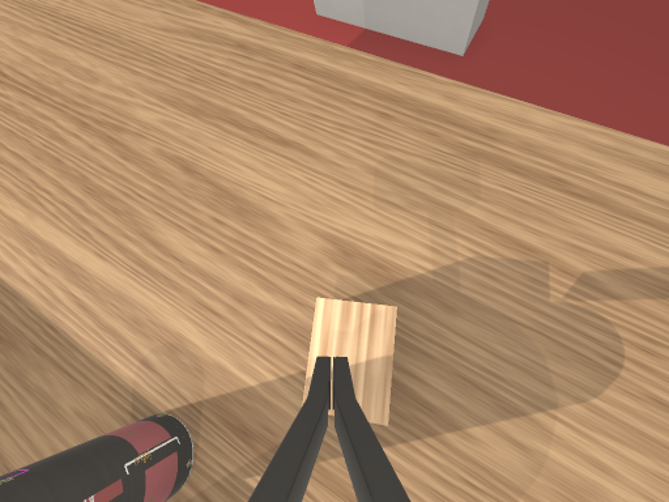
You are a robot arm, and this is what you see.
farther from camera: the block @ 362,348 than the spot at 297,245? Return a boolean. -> false
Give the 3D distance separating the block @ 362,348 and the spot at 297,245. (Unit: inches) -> 4.0
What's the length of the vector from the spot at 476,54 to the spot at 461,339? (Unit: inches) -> 55.5
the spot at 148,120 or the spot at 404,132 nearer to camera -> spot at 404,132
